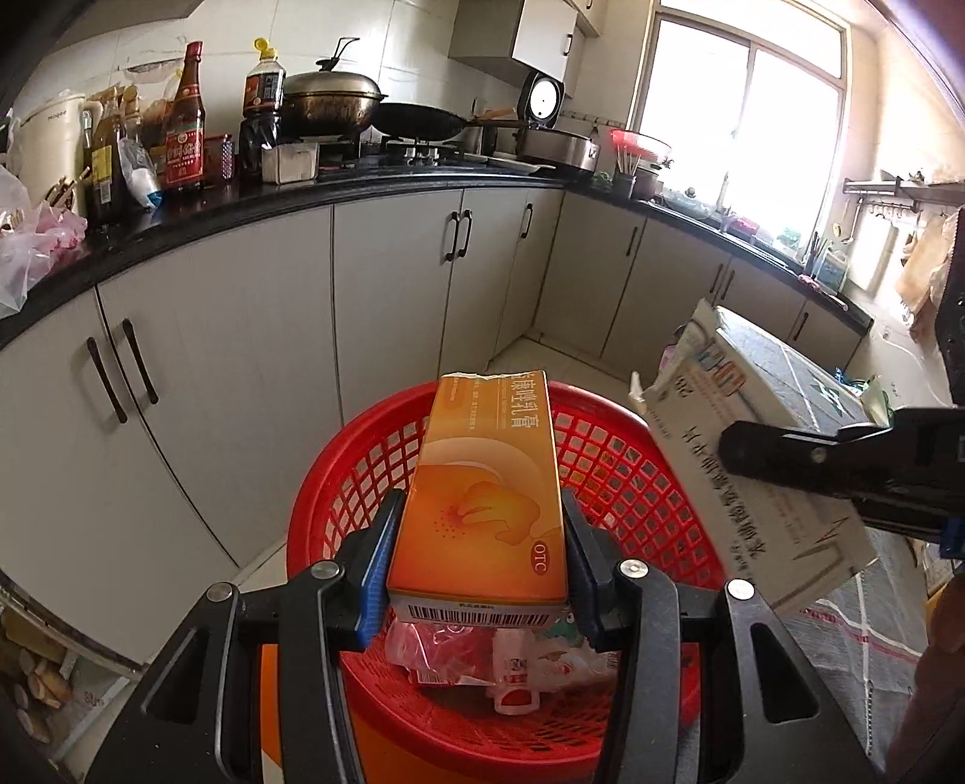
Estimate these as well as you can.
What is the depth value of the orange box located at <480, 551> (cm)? The orange box located at <480, 551> sits about 9.2 cm away.
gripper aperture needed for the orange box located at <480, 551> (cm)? About 4.6 cm, judging by the image.
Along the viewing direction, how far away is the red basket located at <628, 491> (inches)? Its depth is about 8.6 in.
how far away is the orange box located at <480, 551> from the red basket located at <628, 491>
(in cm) Best guess: 15.9 cm.
